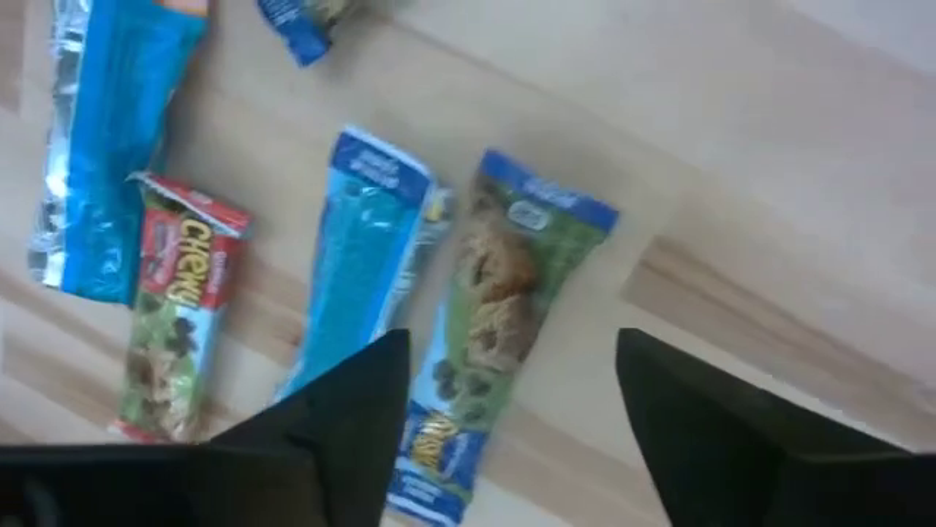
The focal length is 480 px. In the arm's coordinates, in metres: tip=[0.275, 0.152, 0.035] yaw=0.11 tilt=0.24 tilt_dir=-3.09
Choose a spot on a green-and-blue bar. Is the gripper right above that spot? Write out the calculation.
Green-and-blue bar: at (497, 306)
Spot straight below the gripper: (532, 293)
Gap right in the image ≈ -0.010 m
Gap up in the image ≈ -0.005 m
Image right, in the arm's axes = (cos(yaw), sin(yaw)) = (cos(0.11), sin(0.11)) = (0.994, 0.110)
Image up, in the arm's axes = (-sin(yaw), cos(yaw)) = (-0.110, 0.994)
Move = gap right * image right + gap up * image up = -0.010 * (0.994, 0.110) + (-0.005) * (-0.110, 0.994) = (-0.009, -0.006) m
Goal = tip + move = (0.275, 0.152) + (-0.009, -0.006) = (0.266, 0.146) m
Distance to move = sqrt((-0.009)^2 + (-0.006)^2) = 0.011 m
Lined up (within 0.02 m)? 0.011 < 0.02, so yes
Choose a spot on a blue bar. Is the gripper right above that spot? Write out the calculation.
Blue bar: at (366, 240)
Spot straight below the gripper: (532, 293)
Gap right in the image ≈ -0.052 m
Gap up in the image ≈ 0.012 m
Image right, in the arm's axes = (cos(yaw), sin(yaw)) = (cos(0.11), sin(0.11)) = (0.994, 0.110)
Image up, in the arm's axes = (-sin(yaw), cos(yaw)) = (-0.110, 0.994)
Move = gap right * image right + gap up * image up = -0.052 * (0.994, 0.110) + 0.012 * (-0.110, 0.994) = (-0.053, 0.006) m
Goal = tip + move = (0.275, 0.152) + (-0.053, 0.006) = (0.222, 0.158) m
Distance to move = sqrt((-0.053)^2 + 0.006^2) = 0.053 m
Lined up (within 0.02 m)? 0.053 >= 0.02, so no
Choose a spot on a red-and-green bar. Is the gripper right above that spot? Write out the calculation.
Red-and-green bar: at (176, 306)
Spot straight below the gripper: (532, 293)
Gap right in the image ≈ -0.127 m
Gap up in the image ≈ -0.016 m
Image right, in the arm's axes = (cos(yaw), sin(yaw)) = (cos(0.11), sin(0.11)) = (0.994, 0.110)
Image up, in the arm's axes = (-sin(yaw), cos(yaw)) = (-0.110, 0.994)
Move = gap right * image right + gap up * image up = -0.127 * (0.994, 0.110) + (-0.016) * (-0.110, 0.994) = (-0.124, -0.030) m
Goal = tip + move = (0.275, 0.152) + (-0.124, -0.030) = (0.151, 0.122) m
Distance to move = sqrt((-0.124)^2 + (-0.030)^2) = 0.128 m
Lined up (within 0.02 m)? 0.128 >= 0.02, so no
